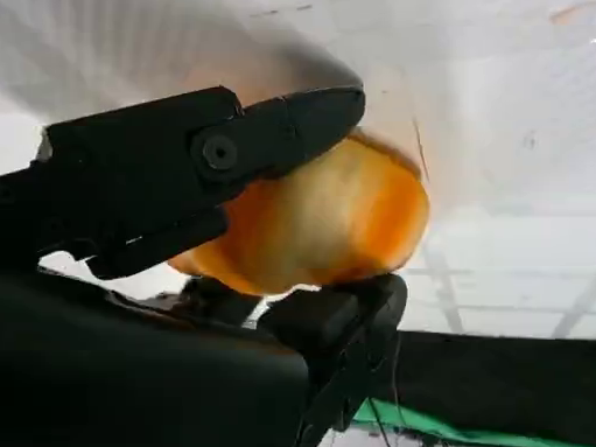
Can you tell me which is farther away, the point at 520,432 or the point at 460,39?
the point at 520,432

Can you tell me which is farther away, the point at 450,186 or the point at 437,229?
the point at 437,229

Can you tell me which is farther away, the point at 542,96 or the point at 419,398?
the point at 419,398

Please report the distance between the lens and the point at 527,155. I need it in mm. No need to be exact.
145 mm

